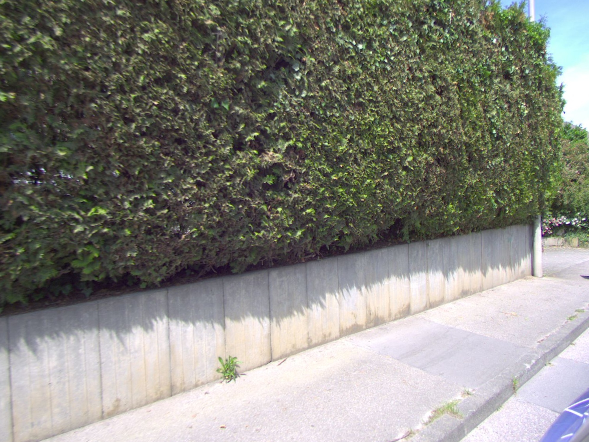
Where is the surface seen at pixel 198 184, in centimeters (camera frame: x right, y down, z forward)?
(-67, -25, 269)

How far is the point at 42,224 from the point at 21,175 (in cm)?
29

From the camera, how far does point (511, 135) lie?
6.41 metres

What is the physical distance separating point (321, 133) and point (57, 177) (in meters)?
2.14

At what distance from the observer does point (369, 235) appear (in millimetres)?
4578

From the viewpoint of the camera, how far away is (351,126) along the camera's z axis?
12.5ft

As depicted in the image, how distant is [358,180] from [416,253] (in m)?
1.88

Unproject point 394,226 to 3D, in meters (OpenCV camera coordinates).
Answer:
(1.37, 0.08, 5.55)

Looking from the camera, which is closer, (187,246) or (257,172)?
(187,246)

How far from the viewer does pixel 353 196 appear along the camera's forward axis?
3.99 metres

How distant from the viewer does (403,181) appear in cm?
459

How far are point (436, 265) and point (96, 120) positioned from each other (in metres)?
4.90

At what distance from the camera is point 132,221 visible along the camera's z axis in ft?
8.03

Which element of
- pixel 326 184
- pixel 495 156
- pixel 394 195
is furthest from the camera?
pixel 495 156

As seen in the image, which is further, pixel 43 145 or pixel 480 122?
pixel 480 122

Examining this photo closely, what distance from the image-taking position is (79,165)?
7.07 ft

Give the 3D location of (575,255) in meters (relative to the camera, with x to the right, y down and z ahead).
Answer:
(10.05, 1.19, 14.90)

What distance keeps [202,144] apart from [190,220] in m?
0.52

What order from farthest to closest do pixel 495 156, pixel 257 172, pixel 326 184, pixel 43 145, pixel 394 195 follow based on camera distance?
pixel 495 156, pixel 394 195, pixel 326 184, pixel 257 172, pixel 43 145

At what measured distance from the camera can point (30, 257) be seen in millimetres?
2342

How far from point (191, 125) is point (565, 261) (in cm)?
1374

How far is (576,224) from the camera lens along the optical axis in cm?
1884

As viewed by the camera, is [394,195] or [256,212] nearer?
[256,212]
